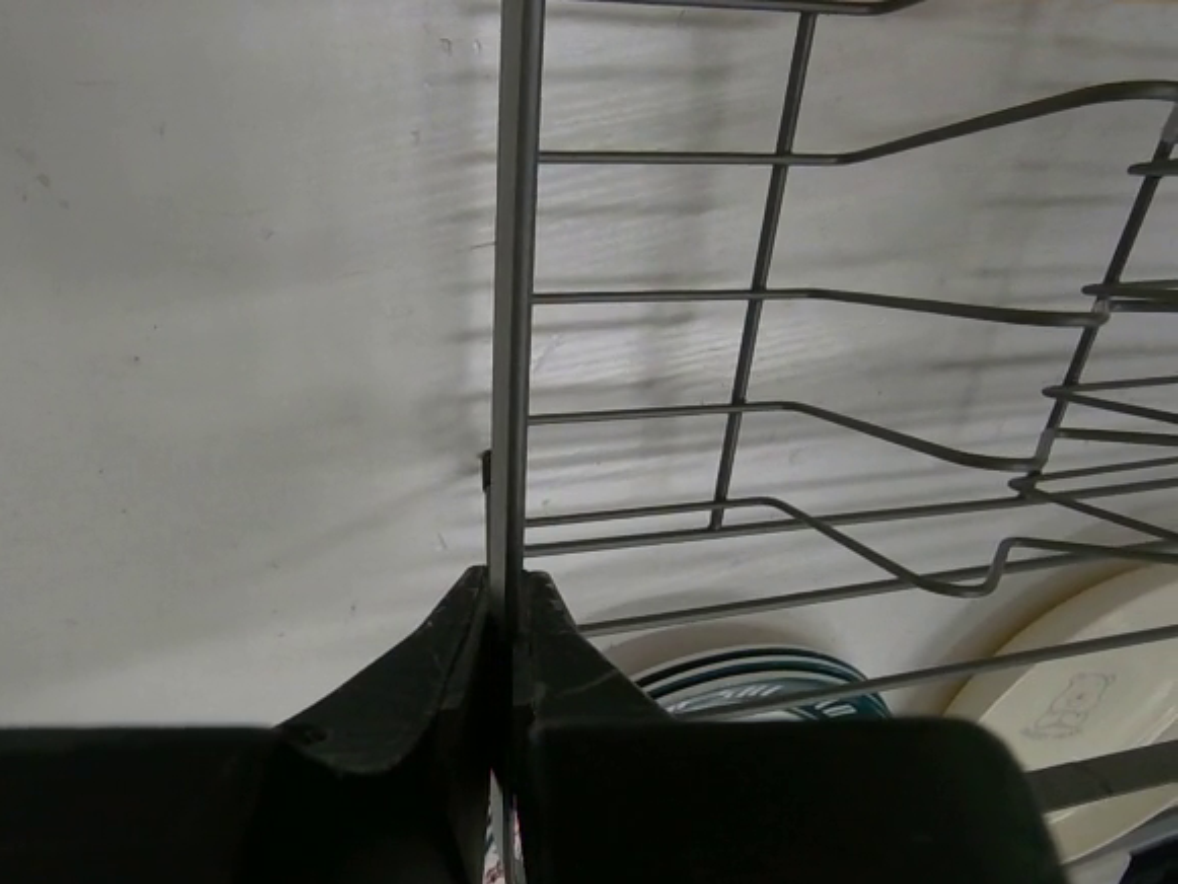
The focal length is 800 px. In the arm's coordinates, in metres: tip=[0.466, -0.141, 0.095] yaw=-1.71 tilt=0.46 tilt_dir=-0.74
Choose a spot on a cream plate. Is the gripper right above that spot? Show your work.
Cream plate: at (1099, 704)
Going straight down, the gripper lands at: (435, 424)
Gap right in the picture ≈ 0.310 m
Gap up in the picture ≈ -0.187 m
Picture right, in the arm's axes = (cos(yaw), sin(yaw)) = (cos(-1.71), sin(-1.71)) = (-0.139, -0.990)
Picture up, in the arm's axes = (-sin(yaw), cos(yaw)) = (0.990, -0.139)
Move = gap right × picture right + gap up × picture up = 0.310 × (-0.139, -0.990) + (-0.187) × (0.990, -0.139) = (-0.228, -0.281) m
Goal = tip + move = (0.466, -0.141) + (-0.228, -0.281) = (0.238, -0.422) m
Distance to move = √((-0.228)² + (-0.281)²) = 0.362 m
Lined up (within 0.02 m)? 0.362 ≥ 0.02, so no
